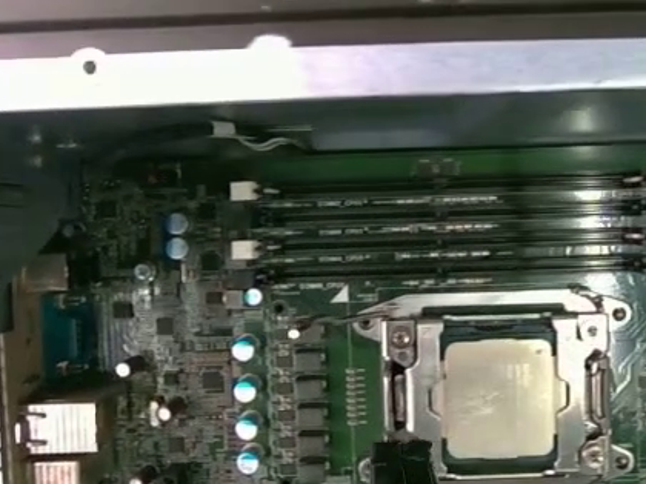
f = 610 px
> Range to the point at (x=451, y=454)?
~223 millimeters
> If I'm looking through this camera, how far away is the cpu at (x=496, y=389)?
~219 millimeters
> nearer the camera? the point at (x=257, y=146) or the point at (x=85, y=40)
the point at (x=85, y=40)
> Compare the point at (x=205, y=51) with the point at (x=525, y=148): which one is closer to the camera?
the point at (x=205, y=51)
> Determine the distance from the point at (x=85, y=40) to the point at (x=451, y=454).
~194 millimeters
